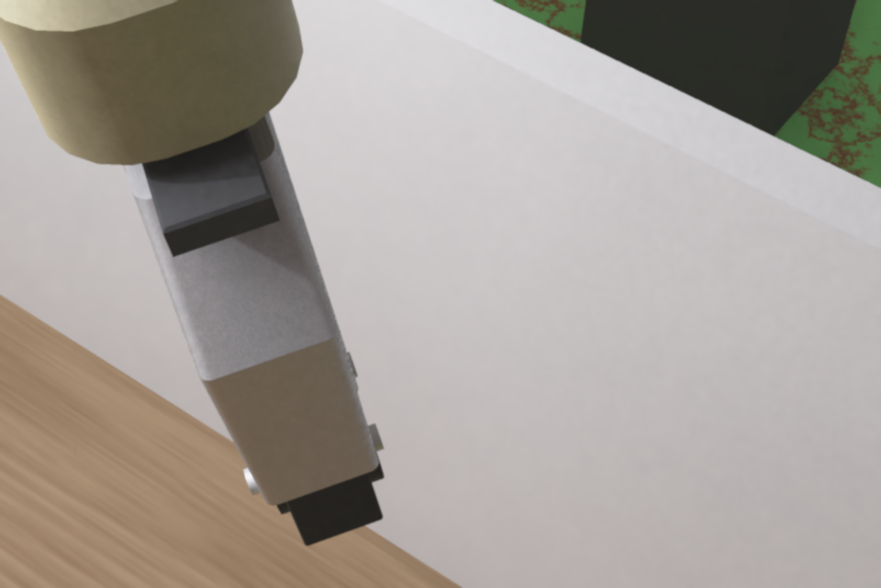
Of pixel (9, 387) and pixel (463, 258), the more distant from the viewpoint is pixel (9, 387).
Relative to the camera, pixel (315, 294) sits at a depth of 0.234 m.
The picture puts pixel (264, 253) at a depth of 0.233 m.
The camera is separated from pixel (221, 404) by 0.243 m.
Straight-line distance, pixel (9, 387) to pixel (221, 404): 0.504 m.
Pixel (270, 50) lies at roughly 0.215 m from the camera.
